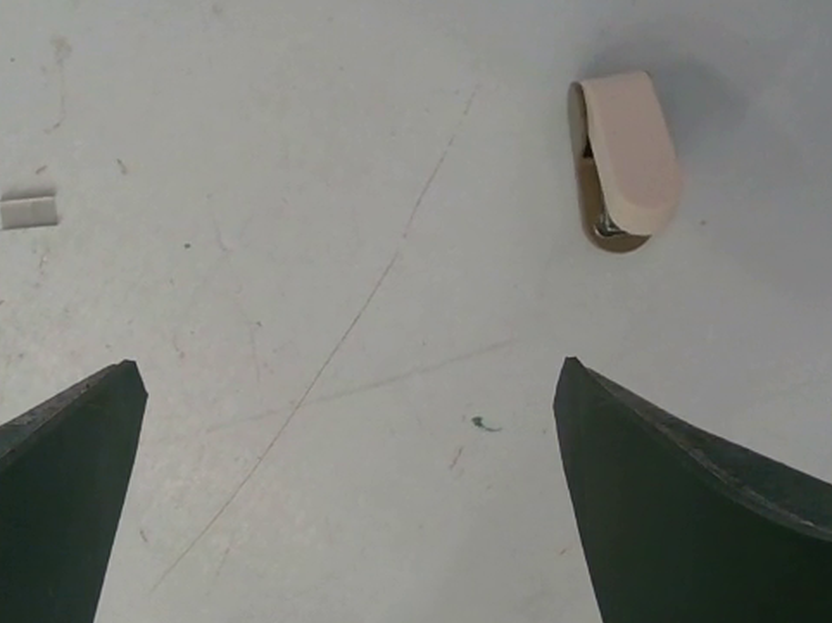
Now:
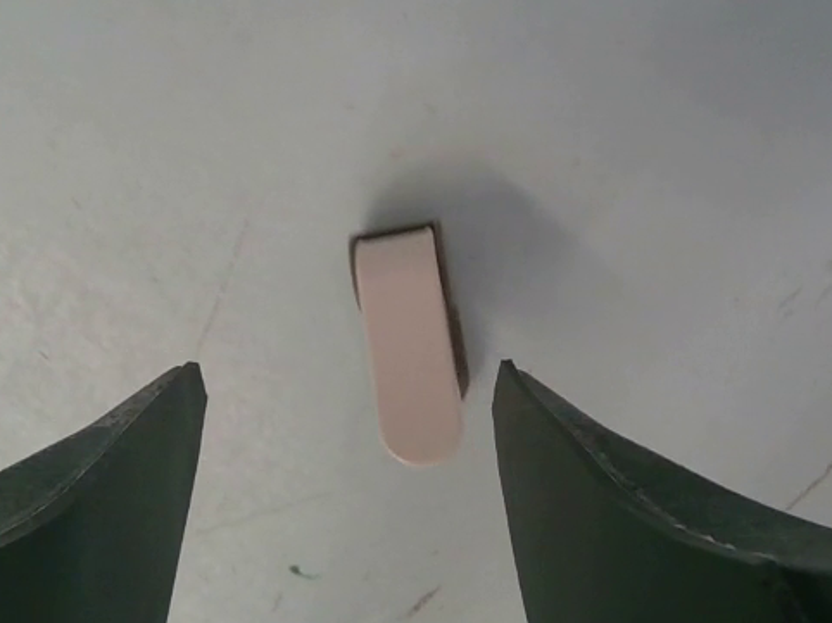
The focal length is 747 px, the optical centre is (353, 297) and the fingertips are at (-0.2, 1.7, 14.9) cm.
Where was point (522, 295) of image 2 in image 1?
[711, 152]
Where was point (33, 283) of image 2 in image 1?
[290, 137]
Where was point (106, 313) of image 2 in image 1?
[346, 163]
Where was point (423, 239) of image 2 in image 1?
[641, 75]
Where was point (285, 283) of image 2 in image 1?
[505, 137]
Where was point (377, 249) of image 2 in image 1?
[602, 81]
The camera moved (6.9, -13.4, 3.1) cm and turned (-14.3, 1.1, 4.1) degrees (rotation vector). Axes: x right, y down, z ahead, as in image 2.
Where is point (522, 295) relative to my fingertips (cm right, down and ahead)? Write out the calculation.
Match in image 1: (711, 152)
Lens distortion: small
Corrected for the turn = (711, 152) rotated by (14.3, -1.1, -4.1) degrees = (706, -81)
Disparity in y = -81 - 295 = -376 px
Pixels from centre = -81 - 297 = -378 px
Depth = (focal length * move down - pixels from centre * move ahead) / disparity = (747 * (-13.4) - (-378) * 3.1) / (-376) = (-10009.8 - (-1171.8)) / (-376) = -8838 / (-376) = 23.5 cm
Right of the camera = (x - centre x) * depth / focal length = (522 - 353) * 23.5 / 747 = 5.3 cm
Down from the camera = (y - centre y) * depth / focal length = (295 - 297) * 23.5 / 747 = -0.1 cm
Offset = (right, down, depth) - fingertips = (5.3, -0.1, 23.5) - (-0.2, 1.7, 14.9) = (5.5, -1.8, 8.6) cm
Would closing now pinch that exact spot? no
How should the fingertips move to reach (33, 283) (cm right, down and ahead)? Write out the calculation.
Match in image 1: (290, 137)
Lens distortion: small
Corrected for the turn = (290, 137) rotated by (14.3, -1.1, -4.1) degrees = (250, -68)
Disparity in y = -68 - 283 = -351 px
Pixels from centre = -68 - 297 = -365 px
Depth = (focal length * move down - pixels from centre * move ahead) / disparity = (747 * (-13.4) - (-365) * 3.1) / (-351) = (-10009.8 - (-1131.5)) / (-351) = -8878.3 / (-351) = 25.3 cm
Right of the camera = (x - centre x) * depth / focal length = (33 - 353) * 25.3 / 747 = -10.8 cm
Down from the camera = (y - centre y) * depth / focal length = (283 - 297) * 25.3 / 747 = -0.5 cm
Offset = (right, down, depth) - fingertips = (-10.8, -0.5, 25.3) - (-0.2, 1.7, 14.9) = (-10.6, -2.2, 10.4) cm
Would closing now pinch that exact spot? no
